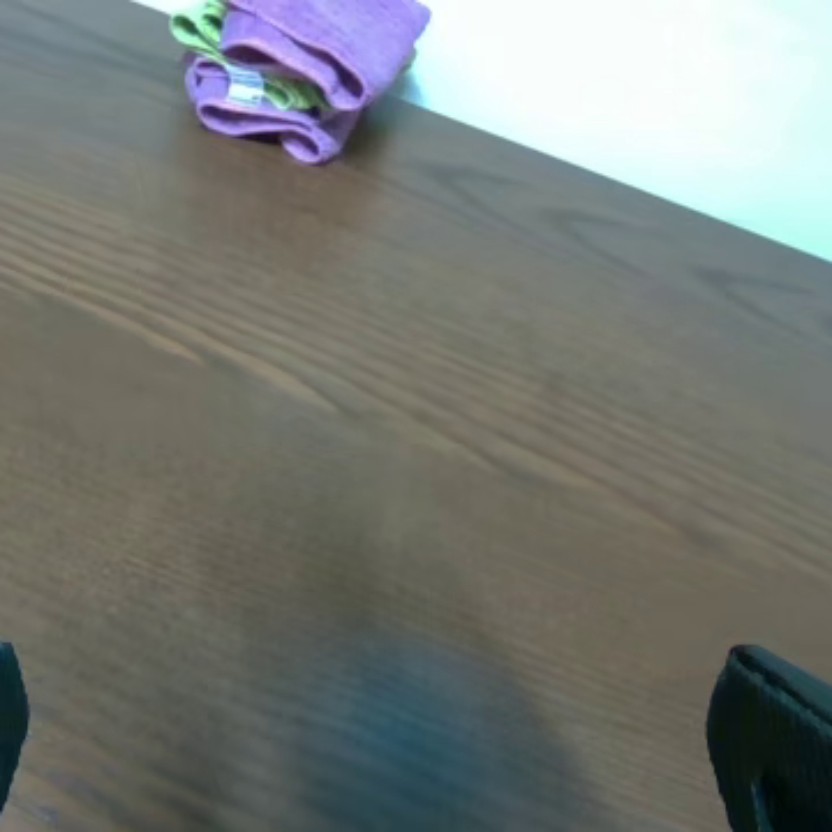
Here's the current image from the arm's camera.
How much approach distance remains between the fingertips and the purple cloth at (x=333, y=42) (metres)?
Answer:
0.390 metres
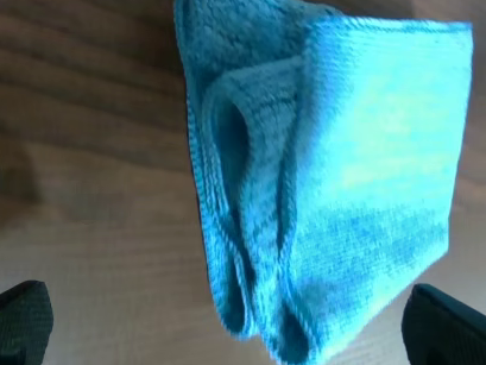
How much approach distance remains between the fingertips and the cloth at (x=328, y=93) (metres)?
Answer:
0.060 metres
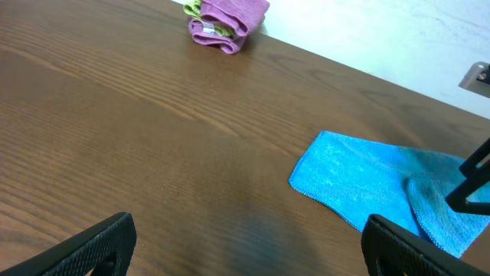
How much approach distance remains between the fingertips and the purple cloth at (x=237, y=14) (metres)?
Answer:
0.390 metres
